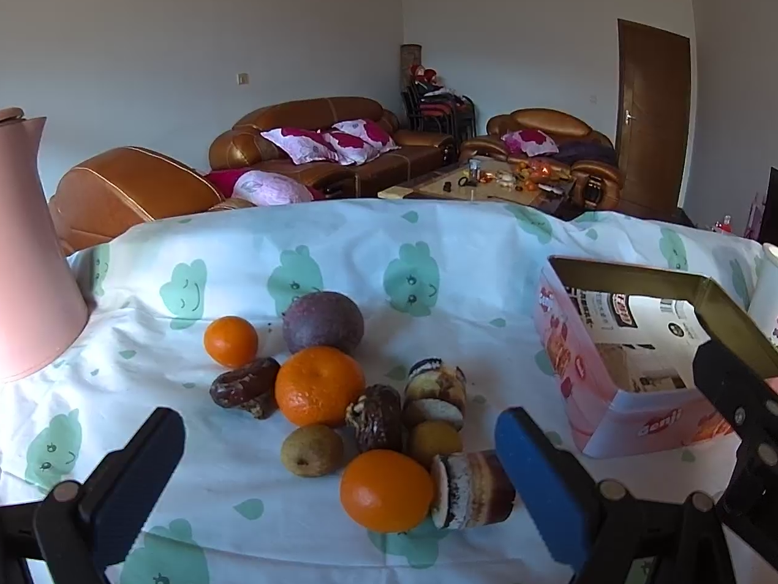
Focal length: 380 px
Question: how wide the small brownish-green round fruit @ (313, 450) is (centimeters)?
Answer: 2.9 cm wide.

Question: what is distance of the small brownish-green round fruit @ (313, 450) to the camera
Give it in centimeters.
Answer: 16.2 cm.

